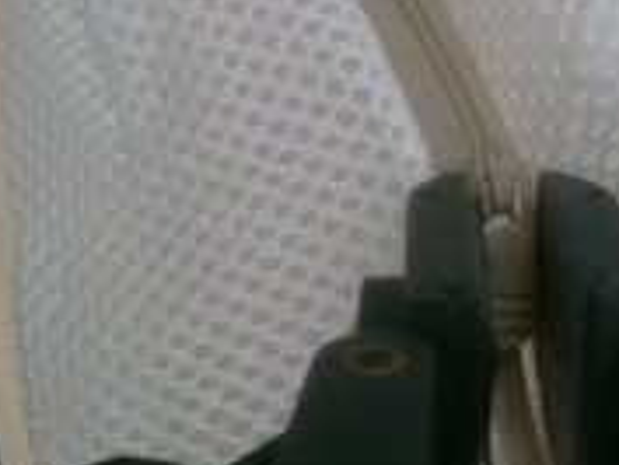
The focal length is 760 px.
Estimate how far from the lens the spot at x=410, y=15 is.
1: 272 mm 2: 168 mm 3: 104 mm 4: 438 mm
Answer:
3: 104 mm
Compared with the spot at x=589, y=253, is the spot at x=386, y=8 closer to the camera?
1: No 2: Yes
Answer:
1: No
From the camera's point of view, is the spot at x=449, y=407 or the spot at x=50, y=134 farther away?
1: the spot at x=449, y=407 2: the spot at x=50, y=134
Answer:
2: the spot at x=50, y=134
distance camera the spot at x=36, y=344
1: 225 mm 2: 131 mm
Answer:
2: 131 mm
